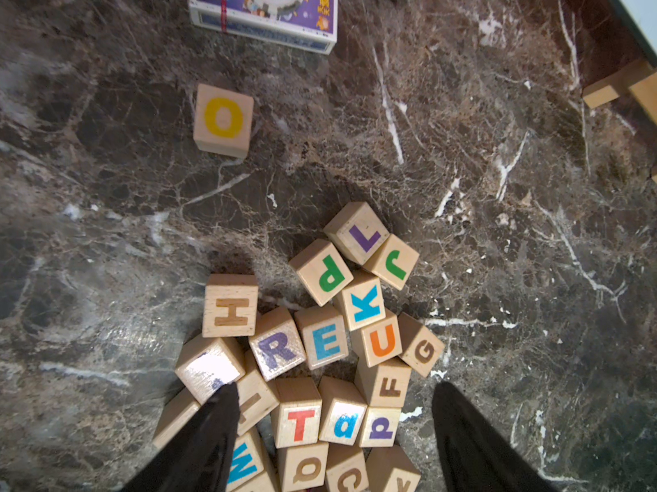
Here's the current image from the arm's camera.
1. Sideways move to line up with the brown letter at <232, 320>, please.
left 0.06 meters
2. I need to know whether the letter block at <320, 267> is less than 0.07 meters from the hand's fingertips. True or false?
false
3. How much approach distance remains between the fingertips and the brown letter at <232, 320>?
0.06 meters
